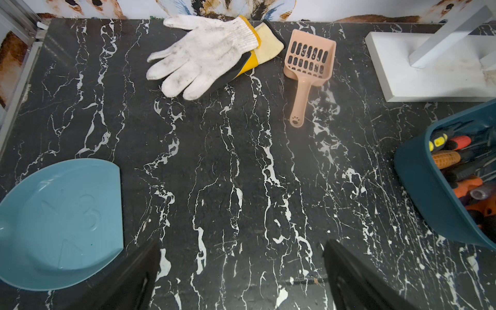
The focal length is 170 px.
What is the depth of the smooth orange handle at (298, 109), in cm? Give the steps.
Real size ≈ 7.9 cm
Endpoints: (295, 126), (305, 80)
Apparent size = √((305 - 295)² + (126 - 80)²) = 47 px
Distance = focal length · real size / apparent size = 170 · 7.9 / 47 = 28.6 cm
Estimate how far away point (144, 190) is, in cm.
25.3
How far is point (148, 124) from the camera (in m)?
0.285
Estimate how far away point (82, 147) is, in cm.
26.7
